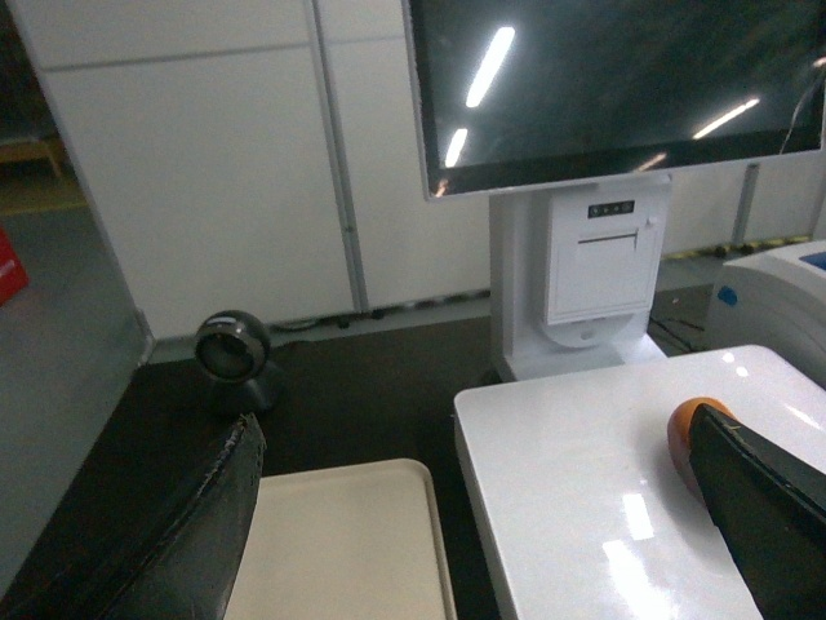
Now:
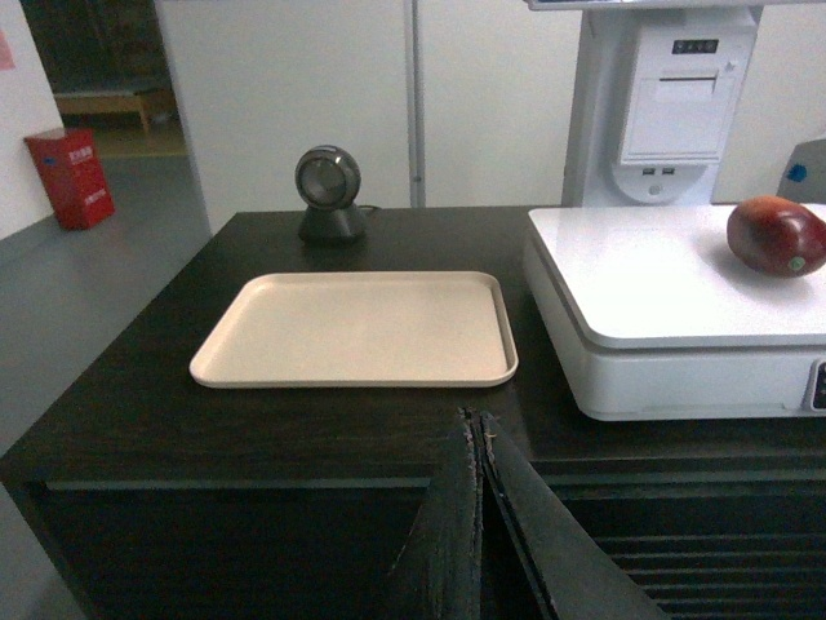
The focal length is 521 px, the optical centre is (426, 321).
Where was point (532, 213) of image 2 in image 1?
[458, 399]
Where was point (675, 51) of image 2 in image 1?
[591, 215]
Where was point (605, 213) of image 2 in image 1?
[537, 393]
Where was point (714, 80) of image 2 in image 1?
[635, 236]
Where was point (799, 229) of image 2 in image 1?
hidden
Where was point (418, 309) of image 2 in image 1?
[346, 528]
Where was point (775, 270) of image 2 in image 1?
hidden
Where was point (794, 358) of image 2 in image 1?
out of view
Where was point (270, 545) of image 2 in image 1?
out of view
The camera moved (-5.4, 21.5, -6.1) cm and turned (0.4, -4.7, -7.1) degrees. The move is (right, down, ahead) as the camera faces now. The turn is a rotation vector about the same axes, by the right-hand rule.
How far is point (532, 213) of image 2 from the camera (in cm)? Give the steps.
Same point in image 1: (458, 399)
Lens distortion: small
With the camera's turn undone = (458, 399) rotated by (-0.4, 4.7, 7.1) degrees = (491, 409)
Disparity in y = 409 - 213 = 196 px
Pixels from centre = 409 - 321 = 88 px
Depth = (focal length * move down - pixels from centre * move ahead) / disparity = (521 * 21.5 - 88 * (-6.1)) / 196 = (11201.5 - (-536.8)) / 196 = 11738.3 / 196 = 59.9 cm
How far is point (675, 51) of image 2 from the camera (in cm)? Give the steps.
Same point in image 1: (591, 215)
Lens distortion: small
With the camera's turn undone = (591, 215) rotated by (-0.4, 4.7, 7.1) degrees = (651, 240)
Disparity in y = 240 - 51 = 189 px
Pixels from centre = 240 - 321 = -81 px
Depth = (focal length * move down - pixels from centre * move ahead) / disparity = (521 * 21.5 - (-81) * (-6.1)) / 189 = (11201.5 - 494.1) / 189 = 10707.4 / 189 = 56.7 cm
